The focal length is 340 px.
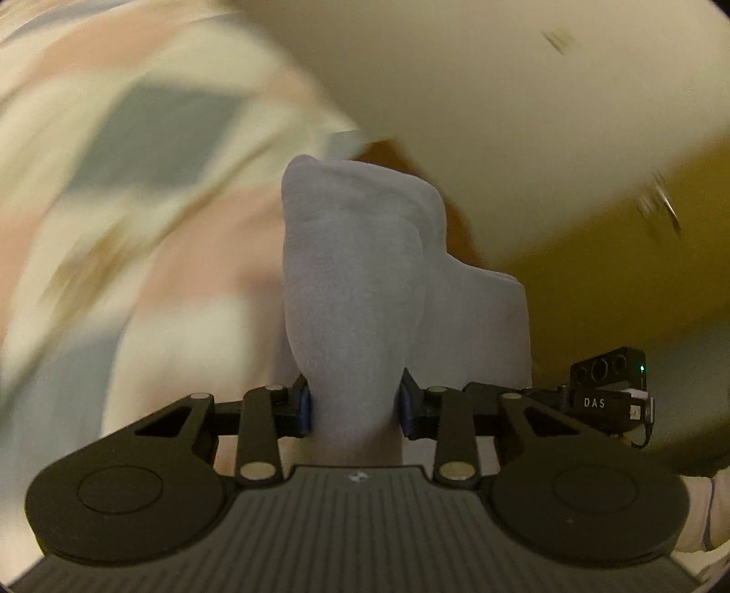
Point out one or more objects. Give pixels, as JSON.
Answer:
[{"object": "bunched pale cloth", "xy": [360, 283]}]

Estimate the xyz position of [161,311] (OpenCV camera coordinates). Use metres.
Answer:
(-0.151, 0.015, 0.232)

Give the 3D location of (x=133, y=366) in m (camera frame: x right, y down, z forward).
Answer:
(-0.160, 0.053, 0.203)

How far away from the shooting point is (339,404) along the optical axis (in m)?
0.12

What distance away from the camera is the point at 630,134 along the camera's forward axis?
81.0 centimetres

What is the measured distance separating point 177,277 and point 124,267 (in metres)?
0.05

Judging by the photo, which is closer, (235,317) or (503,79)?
(235,317)

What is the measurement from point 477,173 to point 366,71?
58.1 cm

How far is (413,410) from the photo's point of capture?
0.10 meters

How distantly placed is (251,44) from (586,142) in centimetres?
111.6

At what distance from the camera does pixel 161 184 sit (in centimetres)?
25.4

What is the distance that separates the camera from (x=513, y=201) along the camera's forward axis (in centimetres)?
121.1

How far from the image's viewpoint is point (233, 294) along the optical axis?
272 mm

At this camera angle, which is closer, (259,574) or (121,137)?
(259,574)

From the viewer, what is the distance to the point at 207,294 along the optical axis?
10.23 inches

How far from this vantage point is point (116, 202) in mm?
224

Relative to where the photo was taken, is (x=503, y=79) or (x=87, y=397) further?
(x=503, y=79)

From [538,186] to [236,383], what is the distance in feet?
4.12
